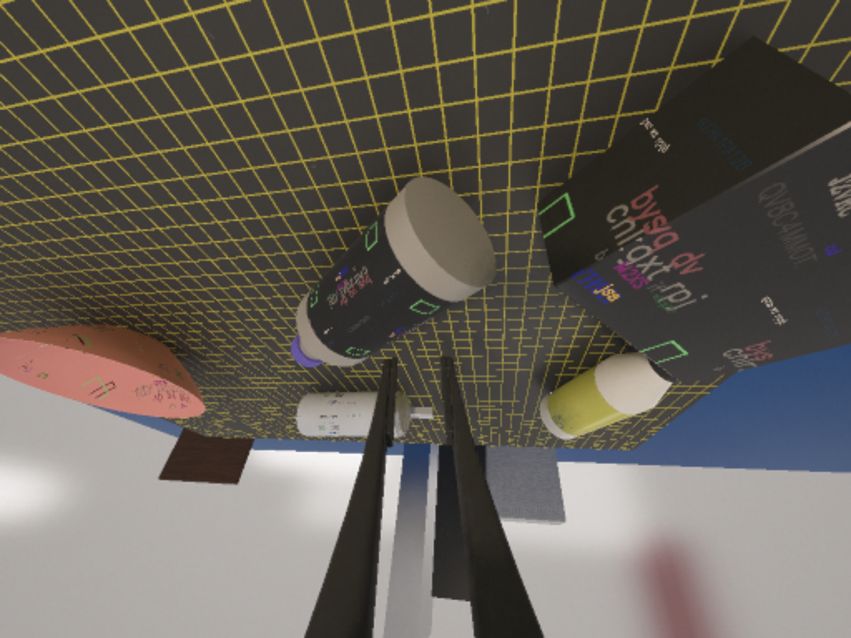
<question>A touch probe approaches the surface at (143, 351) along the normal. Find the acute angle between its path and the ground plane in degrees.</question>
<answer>48 degrees.</answer>
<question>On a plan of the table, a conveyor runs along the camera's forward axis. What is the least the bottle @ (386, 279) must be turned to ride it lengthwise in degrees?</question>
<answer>38 degrees.</answer>
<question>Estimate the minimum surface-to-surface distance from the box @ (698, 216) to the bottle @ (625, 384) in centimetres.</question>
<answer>2 centimetres.</answer>
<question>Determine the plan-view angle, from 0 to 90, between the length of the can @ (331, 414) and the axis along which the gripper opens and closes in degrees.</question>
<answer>14 degrees.</answer>
